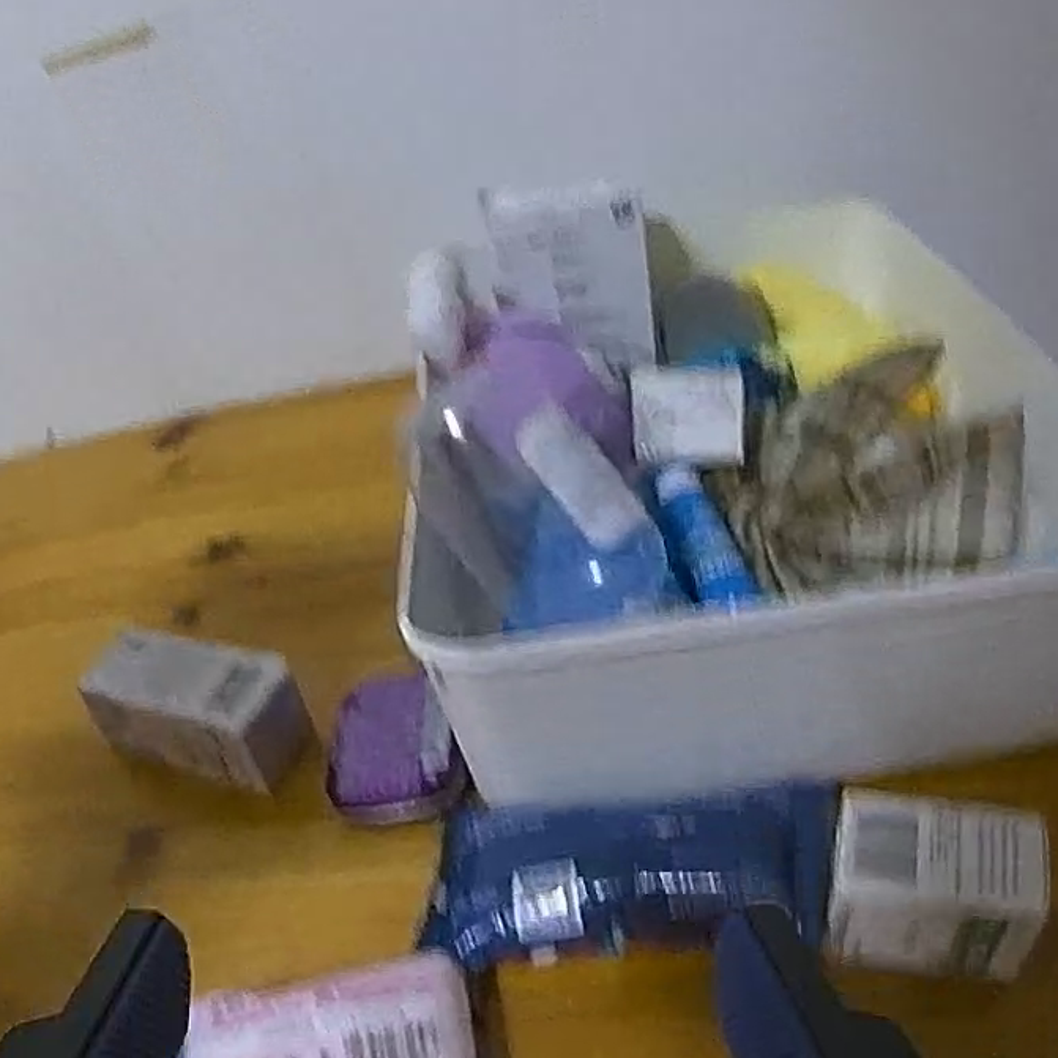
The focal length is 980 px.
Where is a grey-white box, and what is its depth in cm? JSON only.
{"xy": [202, 729], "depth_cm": 34.7}
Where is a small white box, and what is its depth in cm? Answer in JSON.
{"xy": [935, 883], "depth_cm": 23.6}
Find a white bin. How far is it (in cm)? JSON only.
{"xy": [773, 686], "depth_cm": 27.2}
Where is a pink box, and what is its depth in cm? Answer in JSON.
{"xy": [333, 1049], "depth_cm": 24.9}
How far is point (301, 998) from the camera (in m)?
0.261
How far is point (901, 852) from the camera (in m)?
0.246
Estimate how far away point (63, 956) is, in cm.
31.8
